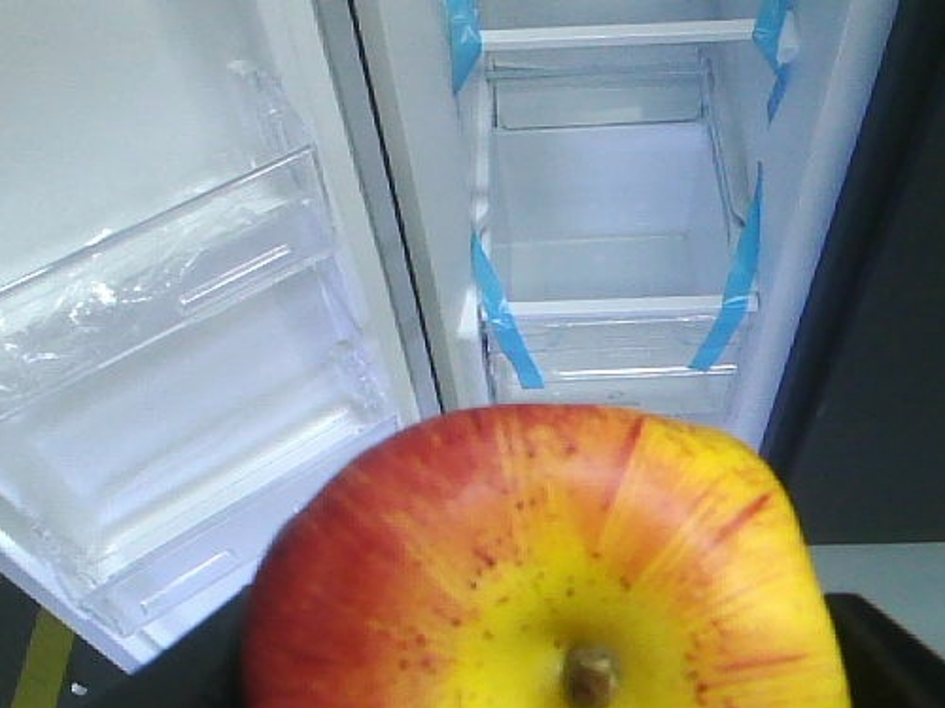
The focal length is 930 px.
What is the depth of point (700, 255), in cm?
121.2
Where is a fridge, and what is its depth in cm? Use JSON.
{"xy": [267, 235], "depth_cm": 55.8}
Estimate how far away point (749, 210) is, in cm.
98.6
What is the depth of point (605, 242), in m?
1.300
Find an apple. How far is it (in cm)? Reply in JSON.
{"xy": [545, 678], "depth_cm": 9.4}
